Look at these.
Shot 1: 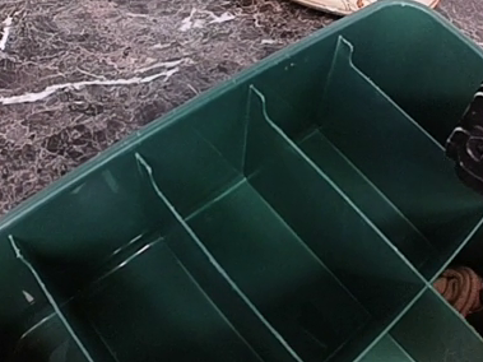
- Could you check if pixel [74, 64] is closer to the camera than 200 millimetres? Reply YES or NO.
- NO
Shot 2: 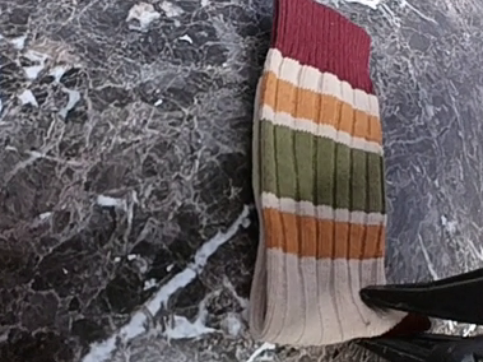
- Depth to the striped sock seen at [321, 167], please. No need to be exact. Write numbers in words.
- One hundred ninety-eight millimetres
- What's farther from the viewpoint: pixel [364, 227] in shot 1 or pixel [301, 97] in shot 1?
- Pixel [301, 97] in shot 1
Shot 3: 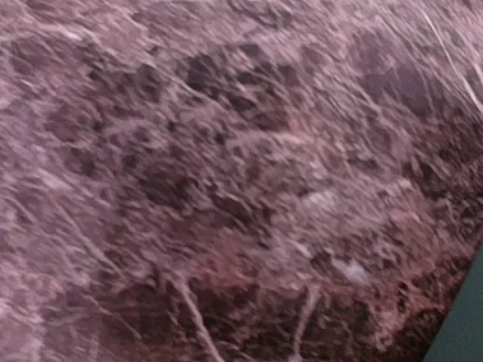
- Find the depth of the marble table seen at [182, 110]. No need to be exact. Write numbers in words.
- One hundred forty-one millimetres
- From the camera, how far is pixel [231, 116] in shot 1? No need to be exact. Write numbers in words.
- One hundred ninety-seven millimetres
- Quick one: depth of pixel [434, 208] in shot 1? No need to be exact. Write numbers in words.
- Two hundred twenty-four millimetres
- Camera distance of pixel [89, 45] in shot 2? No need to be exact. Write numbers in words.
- One hundred sixty-three millimetres
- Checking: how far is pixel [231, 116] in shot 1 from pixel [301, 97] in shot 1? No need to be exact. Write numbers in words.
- Fifty-three millimetres
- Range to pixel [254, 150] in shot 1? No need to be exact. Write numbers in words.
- Two hundred twenty-two millimetres
